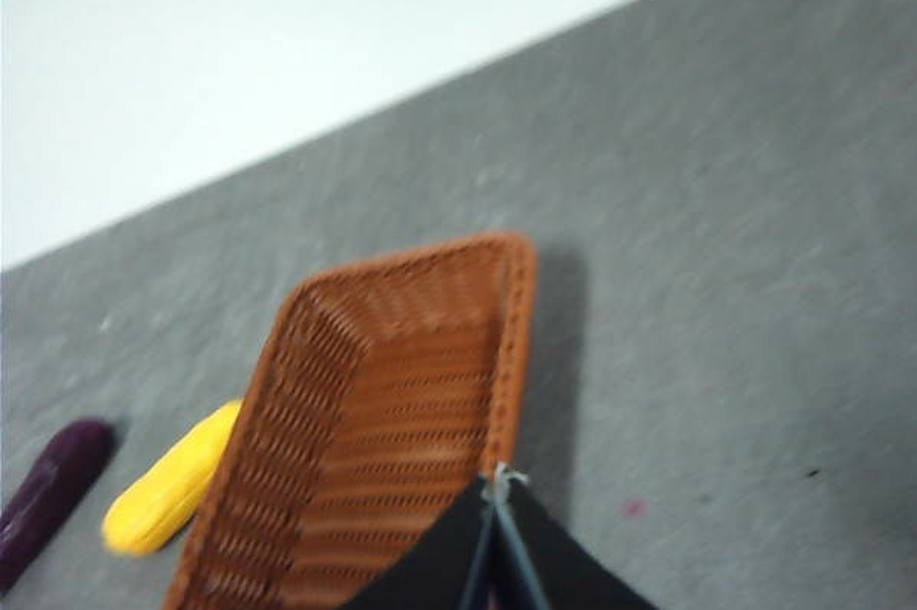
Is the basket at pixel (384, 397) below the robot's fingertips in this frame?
no

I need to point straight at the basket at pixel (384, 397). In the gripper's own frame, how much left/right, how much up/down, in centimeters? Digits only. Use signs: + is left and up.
7.9, -12.2

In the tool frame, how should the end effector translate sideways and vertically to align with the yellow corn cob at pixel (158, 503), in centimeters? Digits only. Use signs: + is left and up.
22.7, -18.5

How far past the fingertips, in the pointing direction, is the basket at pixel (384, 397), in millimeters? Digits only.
308

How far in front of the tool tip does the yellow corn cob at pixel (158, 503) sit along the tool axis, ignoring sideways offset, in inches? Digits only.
11.0

